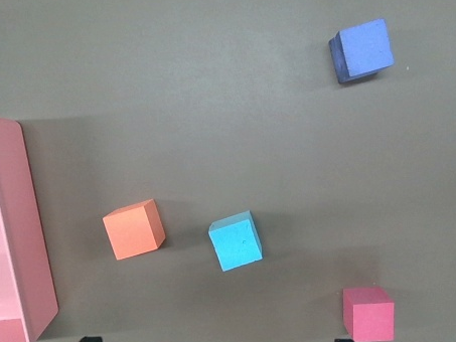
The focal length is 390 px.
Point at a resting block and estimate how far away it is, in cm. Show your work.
Location: (360, 50)
Endpoints: (354, 27), (368, 75)
Apparent size = sqrt((368 - 354)^2 + (75 - 27)^2) = 50 px
Actual size ≈ 6.1 cm
Depth = focal length * actual size / apparent size = 390 * 6.1 / 50 = 47.6 cm
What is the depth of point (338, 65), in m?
0.525
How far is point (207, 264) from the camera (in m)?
0.594
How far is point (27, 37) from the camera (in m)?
0.537
